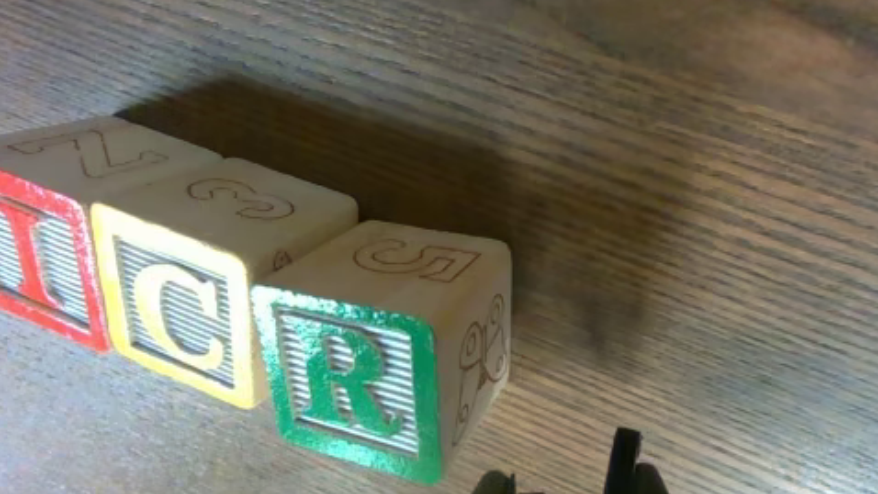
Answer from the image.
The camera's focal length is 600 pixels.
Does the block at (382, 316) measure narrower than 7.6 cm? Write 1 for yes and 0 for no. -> 1
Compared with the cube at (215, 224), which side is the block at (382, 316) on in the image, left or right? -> Right
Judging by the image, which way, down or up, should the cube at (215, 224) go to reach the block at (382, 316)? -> Down
